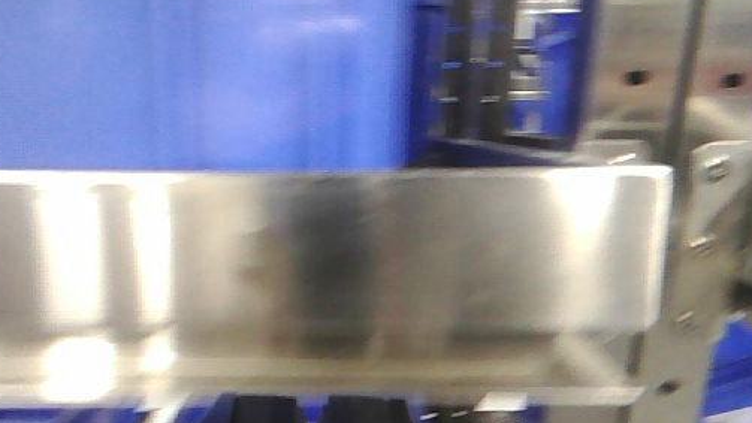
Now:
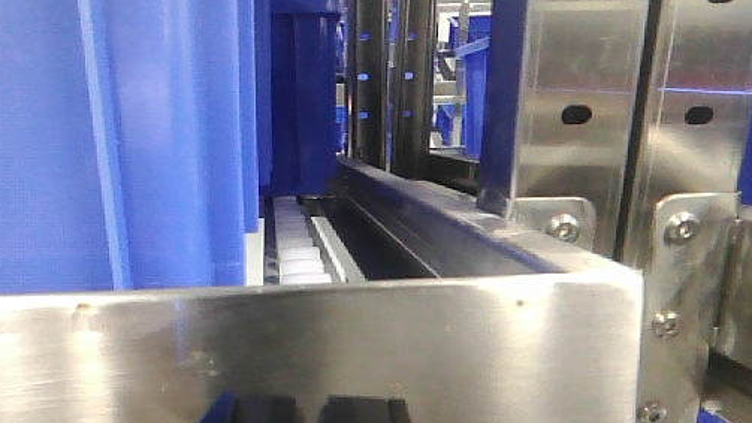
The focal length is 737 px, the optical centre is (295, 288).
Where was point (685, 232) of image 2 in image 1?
[718, 172]
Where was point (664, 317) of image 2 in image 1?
[699, 241]
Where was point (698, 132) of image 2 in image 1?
[731, 94]
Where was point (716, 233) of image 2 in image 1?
[744, 174]
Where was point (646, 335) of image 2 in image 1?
[681, 255]
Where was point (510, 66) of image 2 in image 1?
[584, 42]
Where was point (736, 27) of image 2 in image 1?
out of view
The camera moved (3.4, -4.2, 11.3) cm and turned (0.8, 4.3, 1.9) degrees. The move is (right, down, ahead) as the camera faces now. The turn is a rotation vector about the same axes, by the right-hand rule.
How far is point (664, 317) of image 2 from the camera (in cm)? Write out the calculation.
Same point in image 1: (699, 241)
Lens distortion: small
Without the rotation = (699, 241) rotated by (-0.8, -4.3, -1.9) degrees = (628, 241)
Shift in y = 241 − 317 = -76 px
Pixels from centre = 241 − 288 = -47 px
Depth = (focal length × move down − pixels from centre × move ahead) ÷ shift = (737 × (-4.2) − (-47) × 11.3) ÷ (-76) = (-3095.4 − (-531.1)) ÷ (-76) = -2564.3 ÷ (-76) = 33.7 cm
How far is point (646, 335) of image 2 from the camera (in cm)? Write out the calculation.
Same point in image 1: (681, 255)
Lens distortion: small
Without the rotation = (681, 255) rotated by (-0.8, -4.3, -1.9) degrees = (612, 255)
Shift in y = 255 − 335 = -80 px
Pixels from centre = 255 − 288 = -33 px
Depth = (focal length × move down − pixels from centre × move ahead) ÷ shift = (737 × (-4.2) − (-33) × 11.3) ÷ (-80) = (-3095.4 − (-372.9)) ÷ (-80) = -2722.5 ÷ (-80) = 34.0 cm
